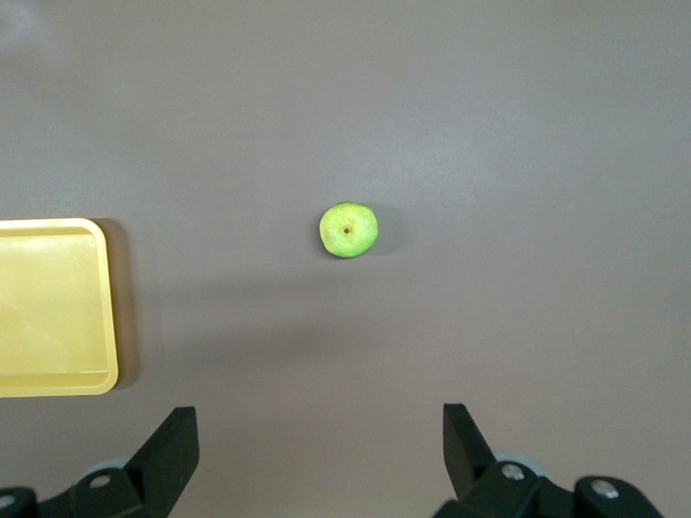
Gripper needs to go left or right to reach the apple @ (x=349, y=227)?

Right

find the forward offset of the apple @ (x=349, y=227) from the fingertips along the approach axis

Roughly 39.5 cm

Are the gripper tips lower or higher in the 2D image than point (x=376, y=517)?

Higher

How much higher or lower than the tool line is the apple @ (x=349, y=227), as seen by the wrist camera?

Up: 5.9 cm

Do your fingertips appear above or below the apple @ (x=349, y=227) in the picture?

Below

